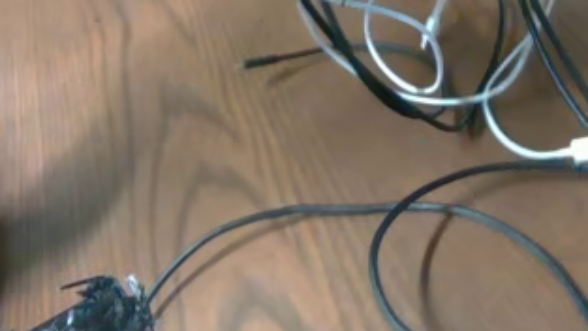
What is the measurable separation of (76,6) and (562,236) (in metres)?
0.58

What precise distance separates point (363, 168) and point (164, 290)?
141mm

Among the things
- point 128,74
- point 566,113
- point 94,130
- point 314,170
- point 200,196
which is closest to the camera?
point 566,113

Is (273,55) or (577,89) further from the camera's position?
(273,55)

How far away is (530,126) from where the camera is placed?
1.166ft

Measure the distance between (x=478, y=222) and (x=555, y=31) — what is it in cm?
16.3

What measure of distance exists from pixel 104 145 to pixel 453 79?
0.916 ft

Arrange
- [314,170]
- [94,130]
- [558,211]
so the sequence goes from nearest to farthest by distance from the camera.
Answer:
[558,211] → [314,170] → [94,130]

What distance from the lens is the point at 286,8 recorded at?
540 millimetres

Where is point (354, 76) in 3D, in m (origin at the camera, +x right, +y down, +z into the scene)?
(0.045, -0.066, 0.449)

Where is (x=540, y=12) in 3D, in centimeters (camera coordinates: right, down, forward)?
(17.6, -11.0, 40.8)

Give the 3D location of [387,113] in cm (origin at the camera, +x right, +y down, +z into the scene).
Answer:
(6.5, -3.5, 41.1)

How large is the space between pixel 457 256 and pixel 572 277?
6.1 cm

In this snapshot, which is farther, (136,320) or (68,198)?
(68,198)

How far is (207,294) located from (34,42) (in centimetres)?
42.0

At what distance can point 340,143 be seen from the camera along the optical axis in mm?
411

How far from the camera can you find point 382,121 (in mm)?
408

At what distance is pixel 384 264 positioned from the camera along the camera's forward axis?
34.0cm

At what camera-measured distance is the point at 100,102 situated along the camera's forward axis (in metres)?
0.56

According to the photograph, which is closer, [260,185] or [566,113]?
[566,113]

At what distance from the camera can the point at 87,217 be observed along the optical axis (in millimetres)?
465

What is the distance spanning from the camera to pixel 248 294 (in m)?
0.37

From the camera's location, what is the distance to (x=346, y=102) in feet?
1.42
